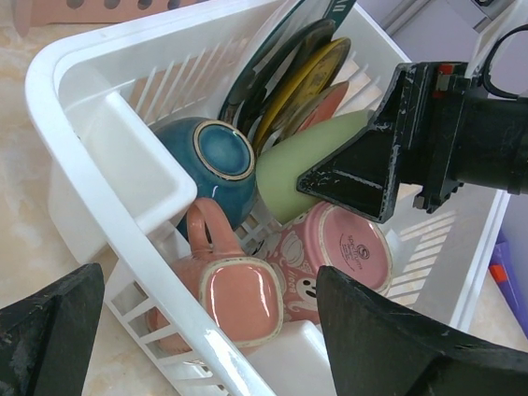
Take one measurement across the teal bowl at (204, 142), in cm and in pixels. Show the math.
Physical span ≈ 9.7 cm
Opposite edges: (188, 118), (250, 209)
Span in the image = √((250 - 188)² + (209 - 118)²) = 110 px
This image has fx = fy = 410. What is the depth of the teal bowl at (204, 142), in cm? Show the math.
Distance = focal length × physical span / span in the image = 410 × 9.7 / 110 = 36.2 cm
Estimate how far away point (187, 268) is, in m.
0.244
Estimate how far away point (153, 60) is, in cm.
28.8
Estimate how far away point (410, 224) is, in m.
0.499
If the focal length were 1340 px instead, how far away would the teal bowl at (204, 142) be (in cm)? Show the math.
Distance = focal length × physical span / span in the image = 1340 × 9.7 / 110 = 118.2 cm
